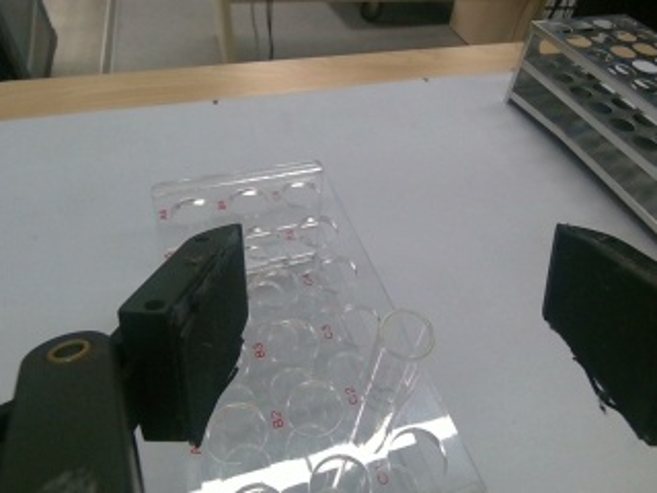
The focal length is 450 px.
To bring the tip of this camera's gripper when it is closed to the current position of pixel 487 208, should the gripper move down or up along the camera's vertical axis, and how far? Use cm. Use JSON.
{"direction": "up", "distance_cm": 3.3}

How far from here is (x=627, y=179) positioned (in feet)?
1.00

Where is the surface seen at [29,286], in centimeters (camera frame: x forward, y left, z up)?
(24.5, 16.0, -2.1)

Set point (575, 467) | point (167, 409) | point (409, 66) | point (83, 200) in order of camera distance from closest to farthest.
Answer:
point (167, 409) → point (575, 467) → point (83, 200) → point (409, 66)

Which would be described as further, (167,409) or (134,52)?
(134,52)

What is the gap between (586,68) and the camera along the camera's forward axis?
0.32 meters

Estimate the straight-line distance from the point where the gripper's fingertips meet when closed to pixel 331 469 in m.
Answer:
0.06

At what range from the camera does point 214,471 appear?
125mm

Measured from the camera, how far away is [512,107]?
1.318 ft

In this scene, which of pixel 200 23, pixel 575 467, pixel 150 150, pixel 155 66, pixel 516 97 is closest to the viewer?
pixel 575 467

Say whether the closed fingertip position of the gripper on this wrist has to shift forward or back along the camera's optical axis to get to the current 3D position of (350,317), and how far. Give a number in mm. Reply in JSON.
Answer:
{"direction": "forward", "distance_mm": 51}

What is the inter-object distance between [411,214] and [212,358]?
23.5cm

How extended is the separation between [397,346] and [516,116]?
1.036ft

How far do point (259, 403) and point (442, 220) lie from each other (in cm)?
19.7

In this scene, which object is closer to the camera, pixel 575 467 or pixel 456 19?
pixel 575 467

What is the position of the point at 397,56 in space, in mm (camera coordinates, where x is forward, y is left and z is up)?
(495, -78, 213)

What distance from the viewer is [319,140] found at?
13.70 inches

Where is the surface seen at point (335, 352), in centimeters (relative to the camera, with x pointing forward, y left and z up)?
(15.3, -0.3, -3.6)

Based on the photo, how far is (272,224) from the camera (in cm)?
19.0

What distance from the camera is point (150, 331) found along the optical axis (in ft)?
0.22

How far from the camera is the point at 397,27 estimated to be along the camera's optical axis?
2139 millimetres

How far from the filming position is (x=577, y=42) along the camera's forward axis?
0.33 metres

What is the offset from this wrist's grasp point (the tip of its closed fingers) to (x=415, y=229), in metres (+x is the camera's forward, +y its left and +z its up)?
(0.178, -0.042, 0.018)

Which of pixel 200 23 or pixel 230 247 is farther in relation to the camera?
pixel 200 23

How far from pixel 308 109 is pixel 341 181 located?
9.6 cm

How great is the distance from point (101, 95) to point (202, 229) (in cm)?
29.7

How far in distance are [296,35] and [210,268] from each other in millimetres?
2143
